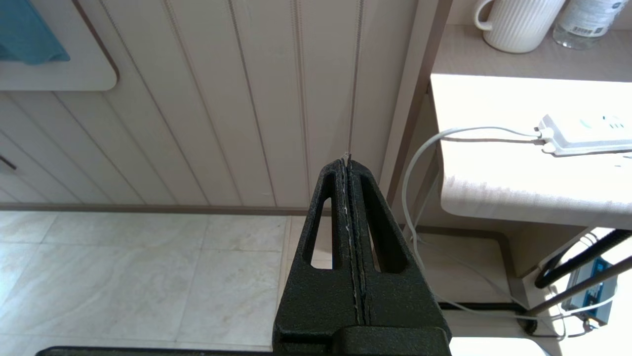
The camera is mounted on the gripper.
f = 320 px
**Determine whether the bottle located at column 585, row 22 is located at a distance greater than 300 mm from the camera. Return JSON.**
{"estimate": true}

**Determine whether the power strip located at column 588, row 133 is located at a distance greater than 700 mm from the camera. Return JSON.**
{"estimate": false}

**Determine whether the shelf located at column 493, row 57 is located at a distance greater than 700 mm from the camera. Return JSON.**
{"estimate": false}

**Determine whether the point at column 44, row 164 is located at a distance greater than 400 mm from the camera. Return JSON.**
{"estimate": true}

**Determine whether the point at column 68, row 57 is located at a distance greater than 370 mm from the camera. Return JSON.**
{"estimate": true}

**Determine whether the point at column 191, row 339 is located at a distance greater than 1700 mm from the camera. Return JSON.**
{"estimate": false}

